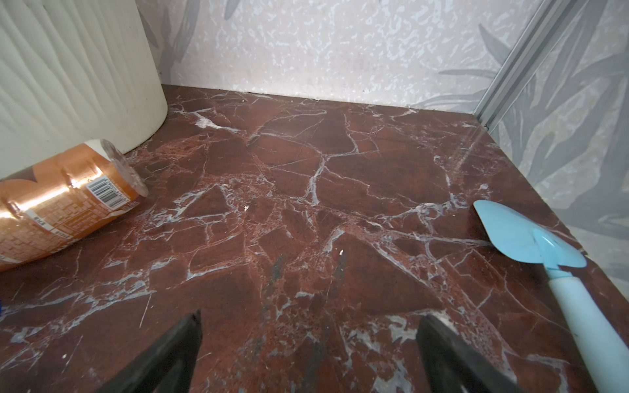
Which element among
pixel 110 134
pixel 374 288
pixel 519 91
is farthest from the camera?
pixel 519 91

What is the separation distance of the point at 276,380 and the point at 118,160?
0.642 feet

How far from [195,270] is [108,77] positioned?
201 mm

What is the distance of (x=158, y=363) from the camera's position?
0.068 m

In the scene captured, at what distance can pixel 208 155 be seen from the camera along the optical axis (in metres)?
0.272

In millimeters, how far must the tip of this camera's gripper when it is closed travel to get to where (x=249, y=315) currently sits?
84

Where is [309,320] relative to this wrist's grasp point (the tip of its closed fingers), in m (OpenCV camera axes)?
(0.003, 0.033, 0.068)

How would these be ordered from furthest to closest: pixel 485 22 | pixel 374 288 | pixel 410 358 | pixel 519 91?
pixel 519 91
pixel 485 22
pixel 374 288
pixel 410 358

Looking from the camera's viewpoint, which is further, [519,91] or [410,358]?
[519,91]

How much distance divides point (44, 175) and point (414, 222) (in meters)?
0.304

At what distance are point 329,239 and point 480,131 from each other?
12.65 inches

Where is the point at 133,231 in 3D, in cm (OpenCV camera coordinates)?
(-15.5, 2.8, 19.9)

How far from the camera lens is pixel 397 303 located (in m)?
0.175

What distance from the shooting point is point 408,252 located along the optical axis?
0.669 ft

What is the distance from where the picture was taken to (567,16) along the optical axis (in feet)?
0.992

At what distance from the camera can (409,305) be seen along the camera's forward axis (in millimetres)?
174

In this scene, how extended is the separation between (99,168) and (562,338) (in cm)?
36.6

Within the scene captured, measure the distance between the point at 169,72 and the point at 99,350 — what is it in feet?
1.385

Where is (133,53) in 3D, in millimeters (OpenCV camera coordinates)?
(-186, -146, 239)

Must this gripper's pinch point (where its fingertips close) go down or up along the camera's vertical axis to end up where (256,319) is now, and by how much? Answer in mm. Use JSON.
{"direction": "down", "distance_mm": 32}

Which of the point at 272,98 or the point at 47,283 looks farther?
the point at 272,98

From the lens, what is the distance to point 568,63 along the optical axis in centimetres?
30.4

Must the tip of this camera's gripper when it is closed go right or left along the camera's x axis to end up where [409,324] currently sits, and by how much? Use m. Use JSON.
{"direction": "right", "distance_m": 0.079}

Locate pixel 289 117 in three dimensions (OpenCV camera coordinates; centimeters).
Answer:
(-2.6, -11.5, 33.8)

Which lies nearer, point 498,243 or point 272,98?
point 498,243

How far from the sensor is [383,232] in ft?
0.710

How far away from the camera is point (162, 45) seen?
0.380m
